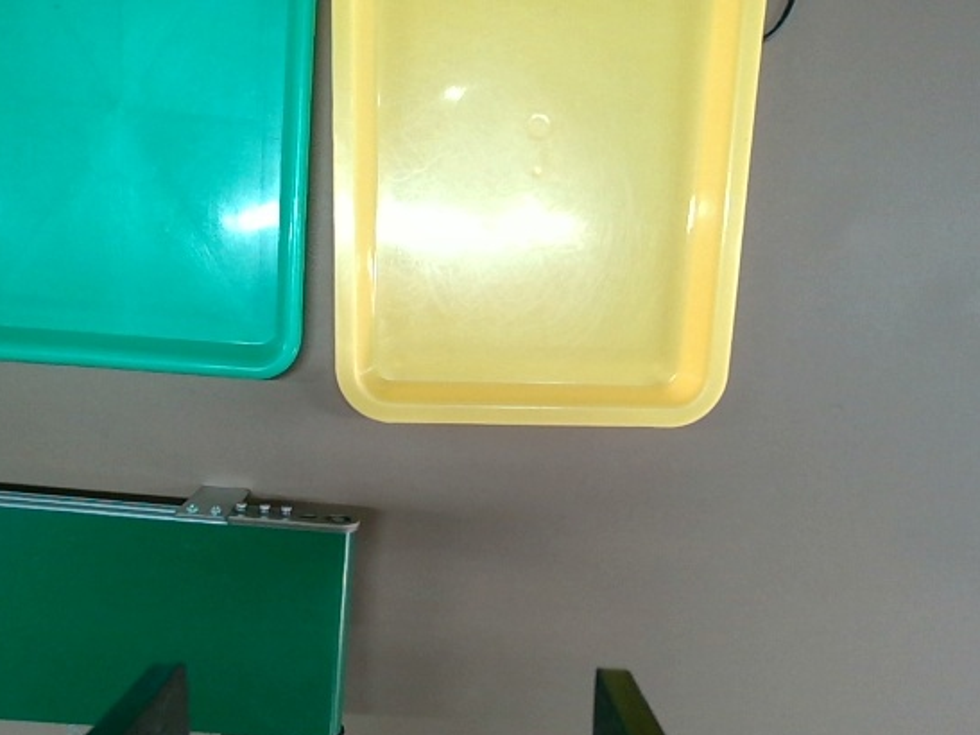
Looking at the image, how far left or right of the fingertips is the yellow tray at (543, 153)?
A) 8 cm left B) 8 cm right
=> B
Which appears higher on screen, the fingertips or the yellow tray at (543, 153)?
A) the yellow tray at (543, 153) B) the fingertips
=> A
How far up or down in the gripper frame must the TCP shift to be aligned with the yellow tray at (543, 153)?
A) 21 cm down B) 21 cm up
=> B
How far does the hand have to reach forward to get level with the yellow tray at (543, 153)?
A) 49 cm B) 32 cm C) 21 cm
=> B
